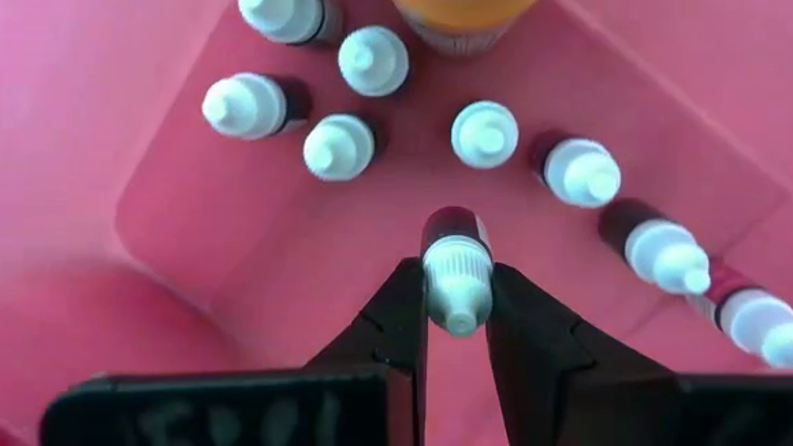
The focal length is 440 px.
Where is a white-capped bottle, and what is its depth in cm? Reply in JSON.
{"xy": [257, 106], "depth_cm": 11.5}
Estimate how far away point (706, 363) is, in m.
0.17
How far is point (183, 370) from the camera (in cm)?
15.8
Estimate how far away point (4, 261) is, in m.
0.18
